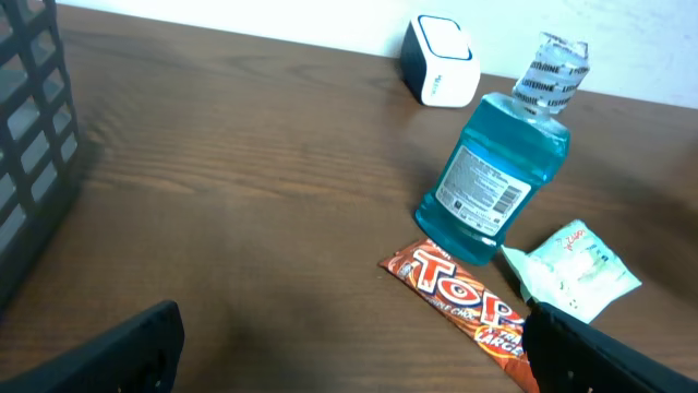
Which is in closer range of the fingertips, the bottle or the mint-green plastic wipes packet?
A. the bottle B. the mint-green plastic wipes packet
A
